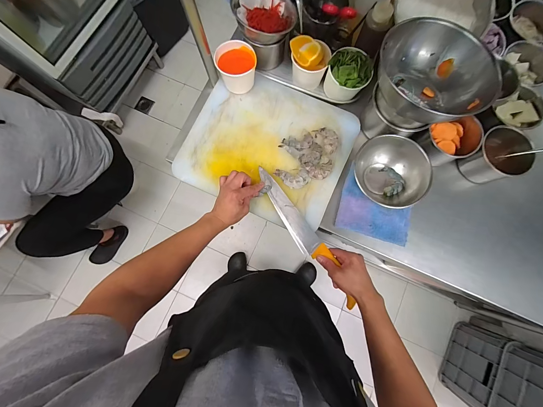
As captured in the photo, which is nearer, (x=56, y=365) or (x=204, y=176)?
(x=56, y=365)

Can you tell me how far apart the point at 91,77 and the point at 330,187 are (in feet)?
4.268

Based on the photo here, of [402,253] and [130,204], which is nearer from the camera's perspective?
[402,253]

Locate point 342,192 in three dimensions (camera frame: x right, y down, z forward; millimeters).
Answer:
(176, -28, 579)

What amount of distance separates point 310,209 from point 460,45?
0.423m

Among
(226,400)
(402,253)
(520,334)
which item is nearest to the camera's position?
(226,400)

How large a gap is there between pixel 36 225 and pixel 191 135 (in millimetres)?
918

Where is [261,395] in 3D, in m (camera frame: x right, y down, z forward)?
(-0.008, 0.170, 0.206)

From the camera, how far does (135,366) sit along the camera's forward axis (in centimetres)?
20.8

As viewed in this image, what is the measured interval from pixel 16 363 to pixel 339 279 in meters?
0.428

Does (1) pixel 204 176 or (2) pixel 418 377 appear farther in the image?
(1) pixel 204 176

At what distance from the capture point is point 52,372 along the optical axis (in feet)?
0.595

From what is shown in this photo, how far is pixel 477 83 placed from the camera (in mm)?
426

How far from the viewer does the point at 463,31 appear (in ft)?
1.372

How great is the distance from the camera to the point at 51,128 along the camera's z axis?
2.683 ft

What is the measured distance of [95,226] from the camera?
1305mm

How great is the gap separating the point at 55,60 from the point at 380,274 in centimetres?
181.9

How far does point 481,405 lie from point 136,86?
2.363m

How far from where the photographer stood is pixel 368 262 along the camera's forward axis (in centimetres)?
123.6

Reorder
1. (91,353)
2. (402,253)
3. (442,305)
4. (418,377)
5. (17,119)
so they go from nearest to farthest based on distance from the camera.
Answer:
(91,353)
(418,377)
(402,253)
(17,119)
(442,305)

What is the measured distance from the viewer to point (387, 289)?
1290 millimetres

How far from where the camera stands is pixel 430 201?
0.585 m

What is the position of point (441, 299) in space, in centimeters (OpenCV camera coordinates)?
(92.9, 52.4, 127.1)
